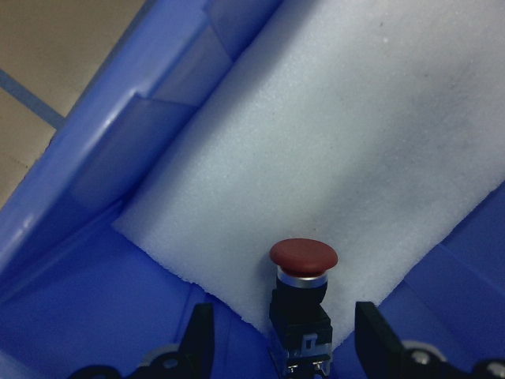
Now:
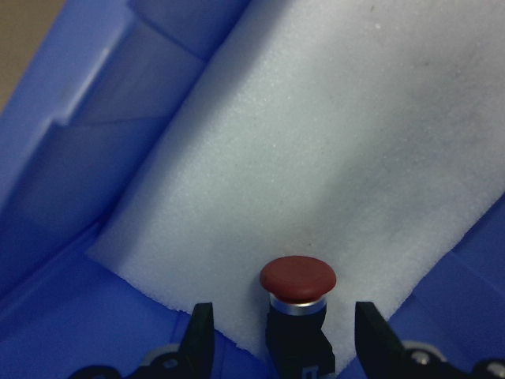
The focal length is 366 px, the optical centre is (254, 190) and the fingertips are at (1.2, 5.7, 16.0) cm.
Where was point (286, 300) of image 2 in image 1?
[292, 274]
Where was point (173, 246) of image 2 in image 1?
[191, 223]
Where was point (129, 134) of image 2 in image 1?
[169, 117]
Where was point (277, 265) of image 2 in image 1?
[285, 244]
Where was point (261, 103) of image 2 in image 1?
[280, 100]
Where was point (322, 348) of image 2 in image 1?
[321, 320]
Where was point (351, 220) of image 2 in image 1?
[353, 210]
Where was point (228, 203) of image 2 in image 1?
[244, 187]
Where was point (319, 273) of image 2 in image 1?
[322, 252]
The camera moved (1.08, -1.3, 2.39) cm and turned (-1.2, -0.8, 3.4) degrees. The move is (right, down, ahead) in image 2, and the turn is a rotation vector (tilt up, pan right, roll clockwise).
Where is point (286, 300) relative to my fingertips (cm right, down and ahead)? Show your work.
In image 1: (292, 274)
Lens distortion: small
Without the rotation = (292, 274) rotated by (1.2, 0.8, -3.4) degrees = (302, 264)
Shift in y = 264 - 300 = -36 px
Pixels from centre = 264 - 190 = 74 px
Depth = (focal length × move down - pixels from centre × move ahead) / shift = (366 × (-1.3) - 74 × 2.39) / (-36) = (-475.8 - 176.86) / (-36) = -652.66 / (-36) = 18.1 cm
Right of the camera = (x - centre x) × depth / focal length = (286 - 254) × 18.1 / 366 = 1.6 cm
Down from the camera = (y - centre y) × depth / focal length = (300 - 190) × 18.1 / 366 = 5.4 cm
Offset = (right, down, depth) - fingertips = (1.6, 5.4, 18.1) - (1.2, 5.7, 16.0) = (0.4, -0.3, 2.1) cm
Would closing now pinch that exact spot? no
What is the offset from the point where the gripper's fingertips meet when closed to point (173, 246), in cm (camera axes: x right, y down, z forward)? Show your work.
In image 1: (191, 223)
Lens distortion: small
Without the rotation = (191, 223) rotated by (1.2, 0.8, -3.4) degrees = (198, 219)
Shift in y = 219 - 246 = -27 px
Pixels from centre = 219 - 190 = 29 px
Depth = (focal length × move down - pixels from centre × move ahead) / shift = (366 × (-1.3) - 29 × 2.39) / (-27) = (-475.8 - 69.31) / (-27) = -545.11 / (-27) = 20.2 cm
Right of the camera = (x - centre x) × depth / focal length = (173 - 254) × 20.2 / 366 = -4.5 cm
Down from the camera = (y - centre y) × depth / focal length = (246 - 190) × 20.2 / 366 = 3.1 cm
Offset = (right, down, depth) - fingertips = (-4.5, 3.1, 20.2) - (1.2, 5.7, 16.0) = (-5.7, -2.6, 4.2) cm
Would closing now pinch that exact spot? no
